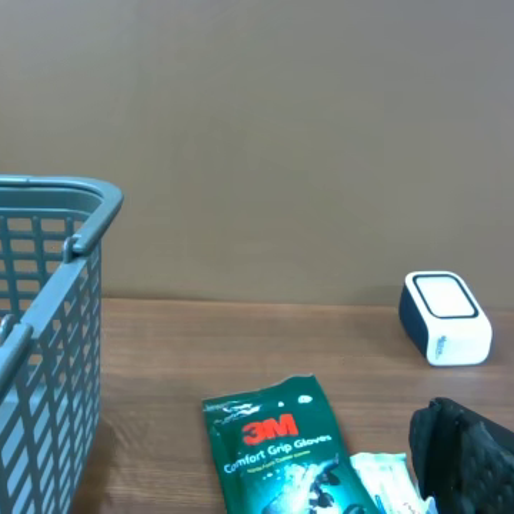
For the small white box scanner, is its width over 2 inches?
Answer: yep
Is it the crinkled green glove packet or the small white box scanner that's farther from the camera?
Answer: the small white box scanner
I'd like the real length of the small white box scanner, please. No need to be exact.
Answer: about 6 inches
